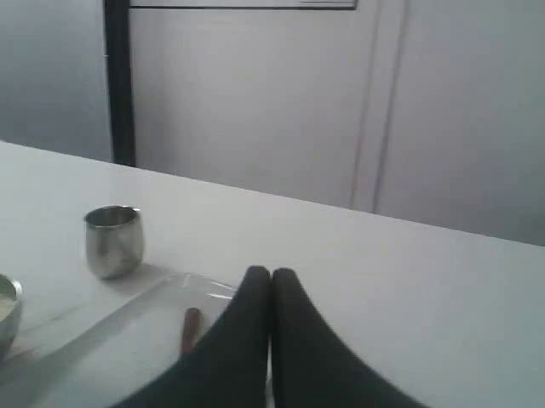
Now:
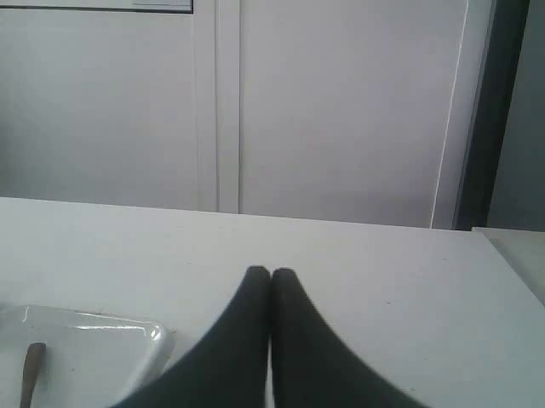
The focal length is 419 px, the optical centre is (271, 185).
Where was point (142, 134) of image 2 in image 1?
[290, 128]
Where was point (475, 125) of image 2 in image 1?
out of view
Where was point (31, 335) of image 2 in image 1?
[187, 300]
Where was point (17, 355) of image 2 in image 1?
[176, 315]
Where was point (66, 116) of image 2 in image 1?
[226, 107]
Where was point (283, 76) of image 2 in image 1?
[445, 76]
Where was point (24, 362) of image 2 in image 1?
[182, 323]
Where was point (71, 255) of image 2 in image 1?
[222, 233]
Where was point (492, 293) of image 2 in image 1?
out of view
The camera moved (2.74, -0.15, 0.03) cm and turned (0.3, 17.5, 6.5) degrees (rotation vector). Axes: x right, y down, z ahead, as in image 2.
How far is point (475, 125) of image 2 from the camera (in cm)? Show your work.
Match in image 1: out of view, so can't triangulate
Estimated depth: about 95.1 cm
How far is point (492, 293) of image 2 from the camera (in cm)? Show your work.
Match in image 1: out of view, so can't triangulate
Estimated depth: about 50.6 cm
